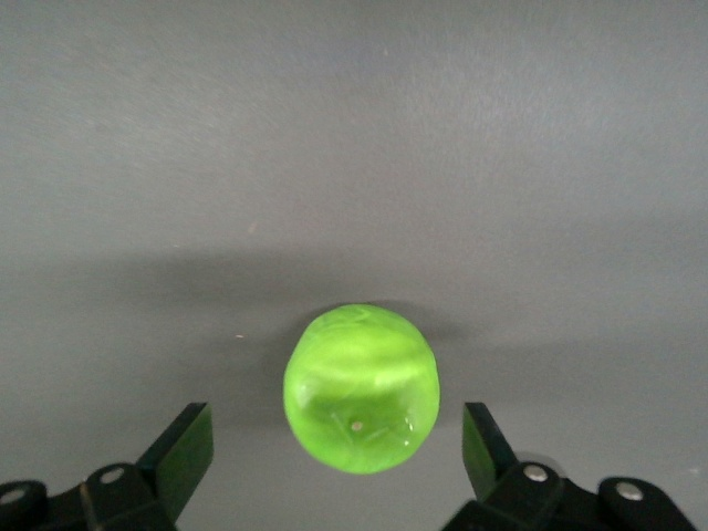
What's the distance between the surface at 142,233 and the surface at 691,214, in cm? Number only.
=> 28.6
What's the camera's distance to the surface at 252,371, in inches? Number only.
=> 9.4
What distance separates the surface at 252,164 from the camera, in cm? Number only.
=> 21.5
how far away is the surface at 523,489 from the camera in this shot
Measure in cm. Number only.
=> 9.9
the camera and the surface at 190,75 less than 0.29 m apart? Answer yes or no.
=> Yes
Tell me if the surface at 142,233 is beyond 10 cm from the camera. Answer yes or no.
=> Yes
